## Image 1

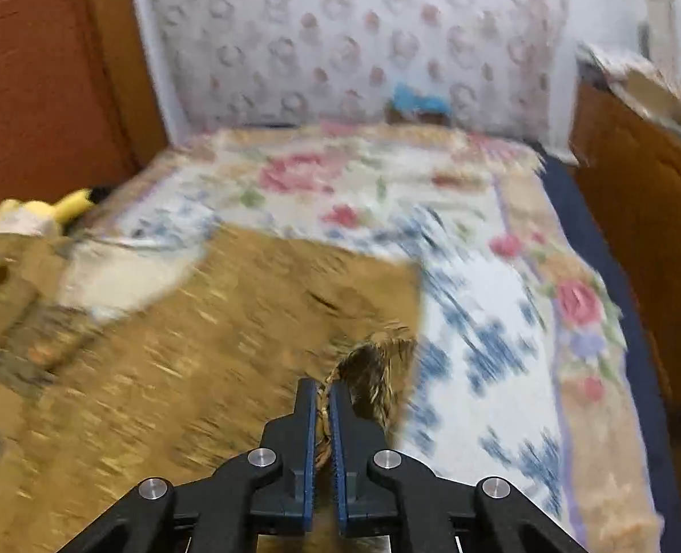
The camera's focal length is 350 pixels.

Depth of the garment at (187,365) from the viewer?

7.4 inches.

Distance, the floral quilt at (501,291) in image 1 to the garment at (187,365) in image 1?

8.1 inches.

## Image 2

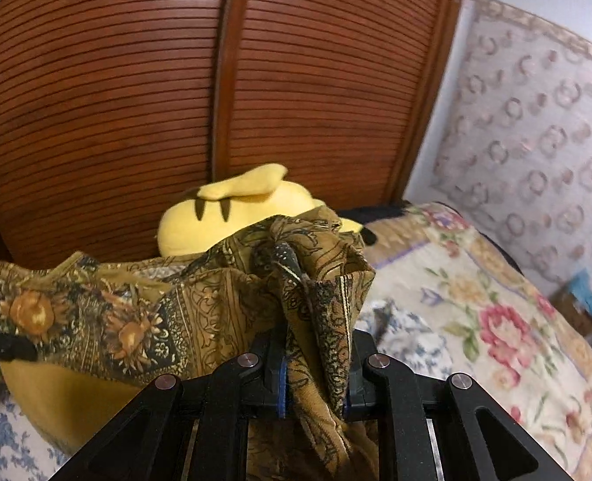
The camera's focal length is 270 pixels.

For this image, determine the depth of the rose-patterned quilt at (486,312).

27.1 inches.

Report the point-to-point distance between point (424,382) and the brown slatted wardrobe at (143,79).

26.2 inches.

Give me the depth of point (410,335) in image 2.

19.1 inches.

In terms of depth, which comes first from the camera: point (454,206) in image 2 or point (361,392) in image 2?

Point (361,392) in image 2.

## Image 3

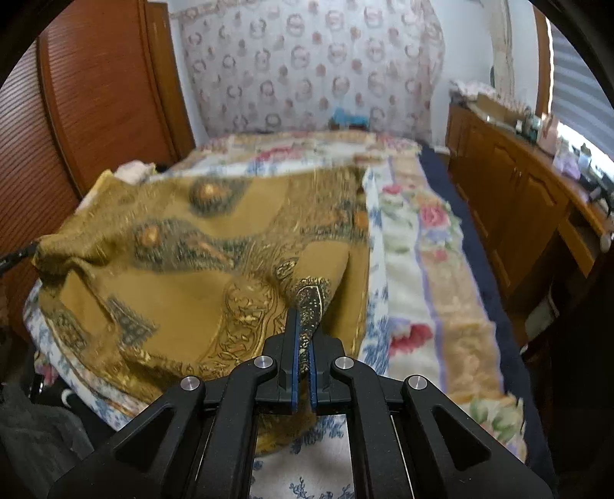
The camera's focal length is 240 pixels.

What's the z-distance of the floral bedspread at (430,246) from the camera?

23.4 inches.

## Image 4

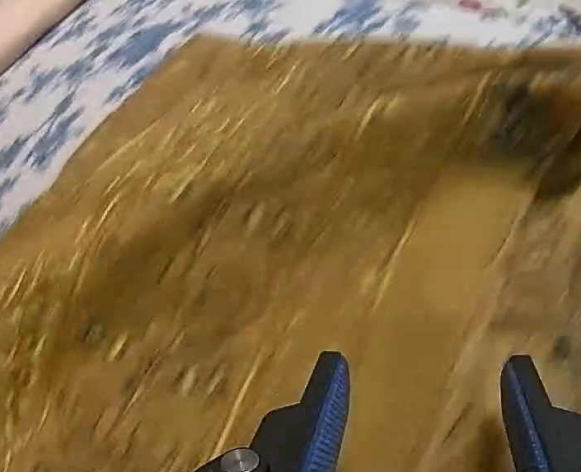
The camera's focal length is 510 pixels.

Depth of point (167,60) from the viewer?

13.3 inches.

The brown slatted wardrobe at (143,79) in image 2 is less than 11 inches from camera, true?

No.

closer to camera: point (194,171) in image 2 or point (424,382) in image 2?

Point (424,382) in image 2.

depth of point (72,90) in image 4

14.5 inches.

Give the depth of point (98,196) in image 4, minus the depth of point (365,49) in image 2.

-13.7 inches.

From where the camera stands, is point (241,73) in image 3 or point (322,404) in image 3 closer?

Point (322,404) in image 3.

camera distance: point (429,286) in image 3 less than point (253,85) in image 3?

Yes.

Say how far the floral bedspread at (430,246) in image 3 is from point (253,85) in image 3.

78.1 inches.

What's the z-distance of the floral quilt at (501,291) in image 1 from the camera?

8.7 inches.

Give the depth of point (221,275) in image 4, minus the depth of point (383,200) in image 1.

-24.7 inches.

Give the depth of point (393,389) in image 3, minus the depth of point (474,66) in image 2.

-45.2 inches.

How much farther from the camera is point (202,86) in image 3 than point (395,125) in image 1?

19.9 inches.

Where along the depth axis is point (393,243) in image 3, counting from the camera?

24.0 inches.

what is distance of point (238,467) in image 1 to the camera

2.8 inches.

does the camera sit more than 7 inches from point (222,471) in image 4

No.

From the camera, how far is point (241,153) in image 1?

45.4 inches.

